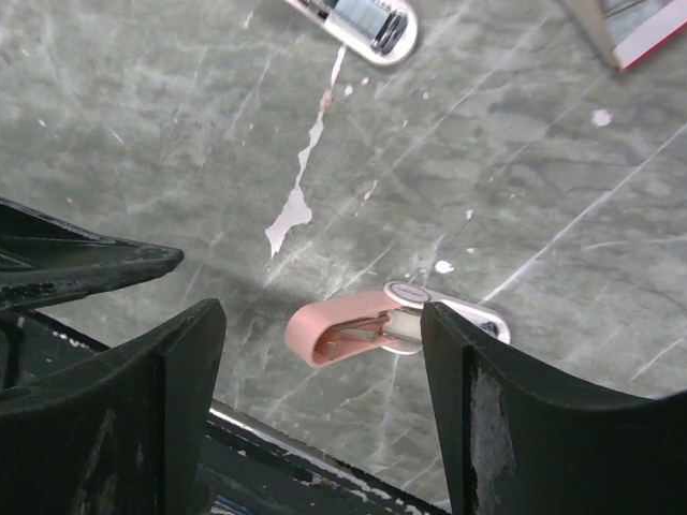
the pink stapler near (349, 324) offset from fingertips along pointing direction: 1 in
